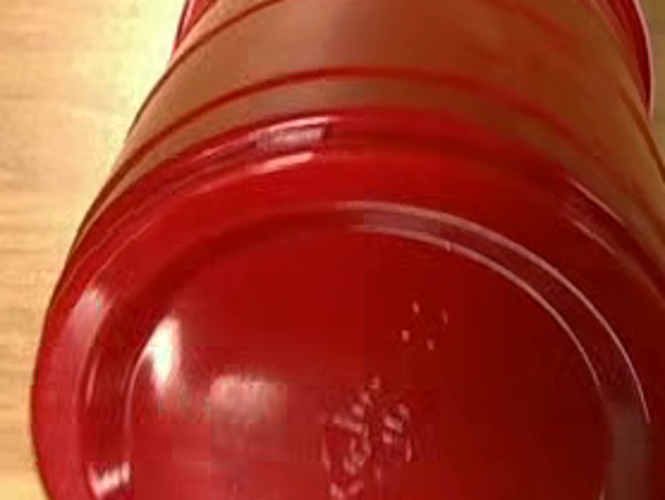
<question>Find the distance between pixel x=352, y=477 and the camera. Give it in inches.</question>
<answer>3.4 inches</answer>
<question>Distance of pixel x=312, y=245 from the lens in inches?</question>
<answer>3.1 inches</answer>
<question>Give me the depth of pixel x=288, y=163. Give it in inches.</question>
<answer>3.0 inches</answer>
